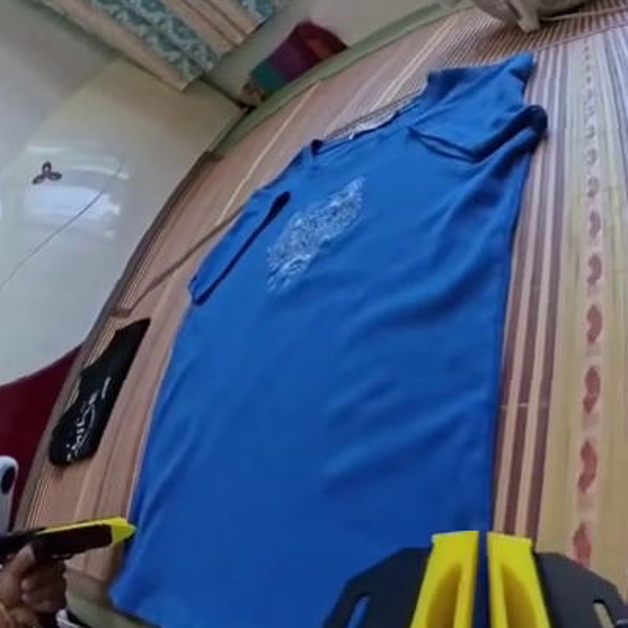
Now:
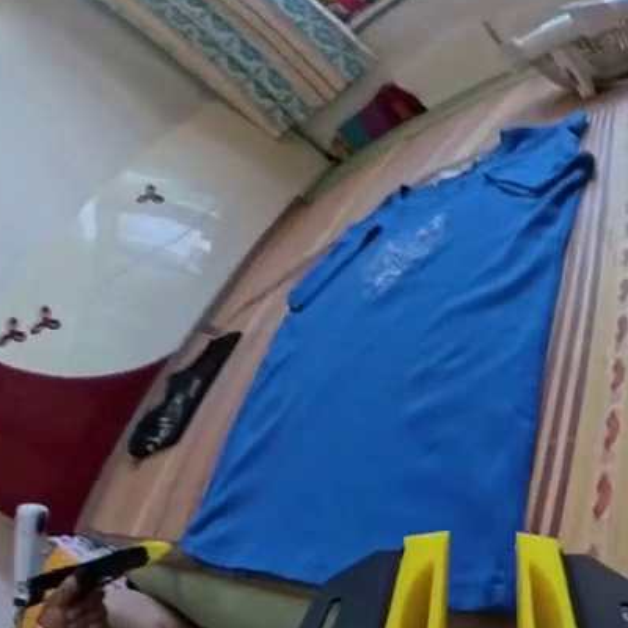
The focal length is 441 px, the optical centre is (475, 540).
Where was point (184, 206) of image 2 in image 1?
[90, 171]
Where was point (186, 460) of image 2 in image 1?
[106, 471]
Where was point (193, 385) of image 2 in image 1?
[105, 383]
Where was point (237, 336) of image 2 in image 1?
[146, 323]
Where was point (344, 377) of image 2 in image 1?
[251, 401]
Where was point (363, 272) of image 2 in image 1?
[269, 254]
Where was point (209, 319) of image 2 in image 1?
[118, 300]
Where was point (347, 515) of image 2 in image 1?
[269, 597]
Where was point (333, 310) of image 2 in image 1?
[237, 303]
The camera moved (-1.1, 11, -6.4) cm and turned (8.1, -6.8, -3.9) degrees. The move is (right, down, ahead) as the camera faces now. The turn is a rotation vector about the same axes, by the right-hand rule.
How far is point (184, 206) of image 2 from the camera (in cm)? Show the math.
In image 1: (90, 171)
Lens distortion: too large to triangulate
Depth by eye ≈ 128.9 cm
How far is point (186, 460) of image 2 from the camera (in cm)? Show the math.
In image 1: (106, 471)
Lens distortion: too large to triangulate
Depth by eye ≈ 86.0 cm
